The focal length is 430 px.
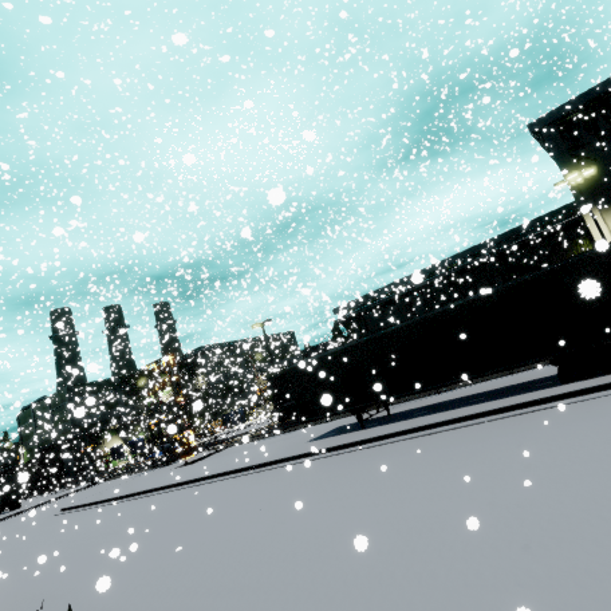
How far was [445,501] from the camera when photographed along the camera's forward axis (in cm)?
818

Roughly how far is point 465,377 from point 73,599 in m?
10.1

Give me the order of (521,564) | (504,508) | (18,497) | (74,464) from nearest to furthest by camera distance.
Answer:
(521,564) < (504,508) < (18,497) < (74,464)

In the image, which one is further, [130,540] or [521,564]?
[130,540]

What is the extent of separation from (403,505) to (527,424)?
4949 millimetres

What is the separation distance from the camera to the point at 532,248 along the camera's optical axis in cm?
4032

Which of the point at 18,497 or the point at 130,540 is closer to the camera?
the point at 130,540

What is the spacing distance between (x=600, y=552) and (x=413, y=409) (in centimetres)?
1541

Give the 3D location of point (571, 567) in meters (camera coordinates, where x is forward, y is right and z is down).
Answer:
(4.88, 2.97, 2.87)

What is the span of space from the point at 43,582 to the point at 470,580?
42.1 ft

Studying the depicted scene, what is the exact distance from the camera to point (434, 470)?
10352mm

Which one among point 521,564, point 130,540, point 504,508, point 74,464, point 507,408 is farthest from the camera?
point 74,464

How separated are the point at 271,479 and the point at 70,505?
2107 cm

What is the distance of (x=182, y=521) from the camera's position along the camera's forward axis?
48.3 ft

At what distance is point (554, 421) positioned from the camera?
10.9 metres

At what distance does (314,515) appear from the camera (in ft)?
33.9

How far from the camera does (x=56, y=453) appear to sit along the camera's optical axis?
2900 inches

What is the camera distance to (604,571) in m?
4.60

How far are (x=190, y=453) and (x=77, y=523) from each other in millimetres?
15126

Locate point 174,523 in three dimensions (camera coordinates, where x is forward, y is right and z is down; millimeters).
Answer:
(14934, -4112, 6892)

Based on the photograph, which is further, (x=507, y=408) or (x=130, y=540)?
(x=130, y=540)

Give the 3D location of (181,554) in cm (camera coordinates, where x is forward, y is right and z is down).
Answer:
(1111, -288, 583)

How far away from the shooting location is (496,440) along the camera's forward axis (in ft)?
36.3
